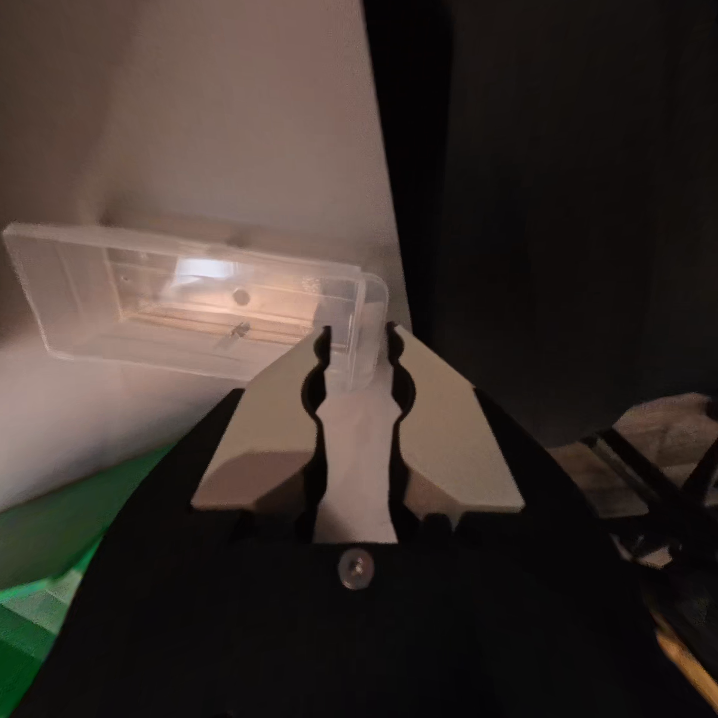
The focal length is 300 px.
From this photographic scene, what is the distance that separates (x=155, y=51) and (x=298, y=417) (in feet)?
0.528

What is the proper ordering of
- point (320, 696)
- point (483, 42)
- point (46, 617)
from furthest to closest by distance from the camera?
point (46, 617), point (483, 42), point (320, 696)

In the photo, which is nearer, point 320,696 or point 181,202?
point 320,696

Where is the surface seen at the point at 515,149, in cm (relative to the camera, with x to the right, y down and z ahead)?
(7.0, -9.4, 13.5)

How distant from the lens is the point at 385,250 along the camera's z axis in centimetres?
15.4

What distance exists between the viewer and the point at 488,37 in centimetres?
12.0

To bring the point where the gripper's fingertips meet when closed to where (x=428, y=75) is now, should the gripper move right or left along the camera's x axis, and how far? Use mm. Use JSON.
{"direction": "right", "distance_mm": 29}

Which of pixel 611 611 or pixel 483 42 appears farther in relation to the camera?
pixel 483 42

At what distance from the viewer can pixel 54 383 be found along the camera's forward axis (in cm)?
19.4

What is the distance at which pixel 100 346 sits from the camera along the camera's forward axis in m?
0.159

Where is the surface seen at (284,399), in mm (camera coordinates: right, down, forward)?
(-22, 12, 89)

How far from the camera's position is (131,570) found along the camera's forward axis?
0.172 ft

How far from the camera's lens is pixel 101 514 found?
15.0cm

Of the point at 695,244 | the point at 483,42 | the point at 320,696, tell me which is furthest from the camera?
the point at 695,244

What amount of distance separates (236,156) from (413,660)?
177mm

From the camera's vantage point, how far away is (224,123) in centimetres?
13.3

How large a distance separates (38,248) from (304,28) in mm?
150

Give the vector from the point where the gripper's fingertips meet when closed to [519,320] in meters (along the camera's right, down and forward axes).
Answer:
(0.090, -0.006, 0.018)

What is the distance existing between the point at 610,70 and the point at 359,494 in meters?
0.268

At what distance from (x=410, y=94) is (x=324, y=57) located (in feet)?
0.124

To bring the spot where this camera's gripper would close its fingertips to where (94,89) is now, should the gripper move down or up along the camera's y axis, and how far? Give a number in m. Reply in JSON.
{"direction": "up", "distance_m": 0.099}

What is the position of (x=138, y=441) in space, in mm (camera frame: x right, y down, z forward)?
(-156, 59, 214)

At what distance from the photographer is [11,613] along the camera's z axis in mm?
261

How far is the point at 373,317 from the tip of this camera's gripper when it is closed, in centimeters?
1.3

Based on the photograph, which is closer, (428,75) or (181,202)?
(428,75)

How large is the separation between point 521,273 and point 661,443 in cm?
132.2

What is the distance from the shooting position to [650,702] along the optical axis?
3.9 centimetres
